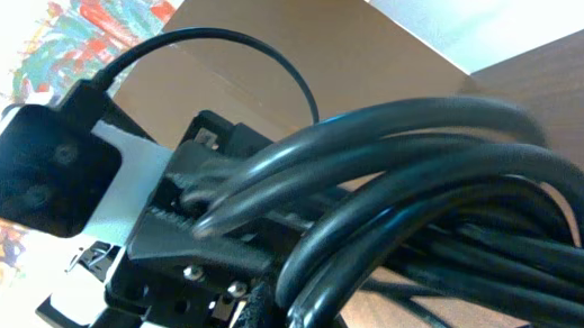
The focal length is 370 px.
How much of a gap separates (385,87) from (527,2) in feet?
1.377

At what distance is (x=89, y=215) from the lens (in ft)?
0.503

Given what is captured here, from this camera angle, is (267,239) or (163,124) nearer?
(267,239)

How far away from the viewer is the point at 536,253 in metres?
0.096

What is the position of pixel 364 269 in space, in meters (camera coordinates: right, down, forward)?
(0.016, 0.024, 0.082)

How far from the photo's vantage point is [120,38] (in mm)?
2835

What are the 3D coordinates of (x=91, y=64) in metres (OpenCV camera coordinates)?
(-1.551, -0.771, 2.841)

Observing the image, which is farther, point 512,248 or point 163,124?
point 163,124

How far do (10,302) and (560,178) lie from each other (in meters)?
3.860

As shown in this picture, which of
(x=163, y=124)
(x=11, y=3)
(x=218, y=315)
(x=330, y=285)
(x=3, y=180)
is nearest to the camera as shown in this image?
(x=330, y=285)

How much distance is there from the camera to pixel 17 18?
9.116 ft

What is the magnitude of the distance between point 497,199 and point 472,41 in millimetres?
937

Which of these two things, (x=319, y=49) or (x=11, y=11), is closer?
(x=319, y=49)

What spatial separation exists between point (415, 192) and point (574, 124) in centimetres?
59.6

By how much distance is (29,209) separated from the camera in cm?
13.7

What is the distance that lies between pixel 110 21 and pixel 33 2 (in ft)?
1.909

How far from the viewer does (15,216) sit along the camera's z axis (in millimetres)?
134

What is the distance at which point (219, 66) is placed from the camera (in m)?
1.030

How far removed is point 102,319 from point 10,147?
0.397 metres

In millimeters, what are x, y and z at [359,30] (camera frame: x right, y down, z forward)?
(194, -383, 1047)

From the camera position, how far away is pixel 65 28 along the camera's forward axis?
280.8 cm

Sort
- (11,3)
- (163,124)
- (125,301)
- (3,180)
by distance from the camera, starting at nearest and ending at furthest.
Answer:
(3,180), (125,301), (163,124), (11,3)

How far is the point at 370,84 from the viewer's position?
1050mm
